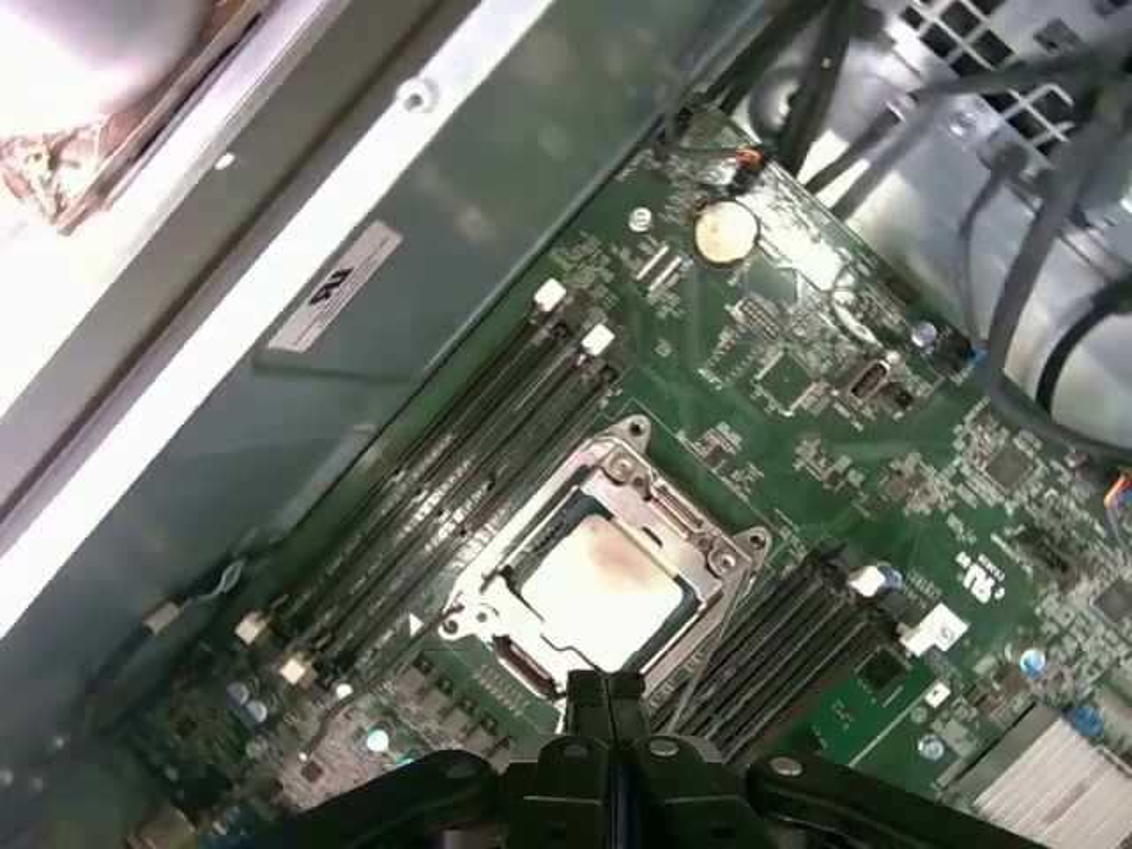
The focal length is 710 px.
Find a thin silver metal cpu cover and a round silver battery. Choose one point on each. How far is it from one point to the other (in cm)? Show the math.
Thin silver metal cpu cover: pixel (688, 517), depth ≈ 23.2 cm
Round silver battery: pixel (724, 232), depth ≈ 22.7 cm
Difference in the image plane ≈ 9.3 cm
Depth difference = 23.2 − 22.7 = 0.5 cm
Straight-line distance = √(difference in the image plane² + depth difference²) = √(9.3² + 0.5²) = 9.3 cm
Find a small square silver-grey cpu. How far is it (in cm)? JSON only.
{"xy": [602, 581], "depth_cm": 23.2}
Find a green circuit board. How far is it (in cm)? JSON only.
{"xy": [832, 427], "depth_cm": 23.4}
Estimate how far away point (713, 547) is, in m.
0.233
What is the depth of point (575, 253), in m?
0.235
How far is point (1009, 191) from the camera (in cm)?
24.0
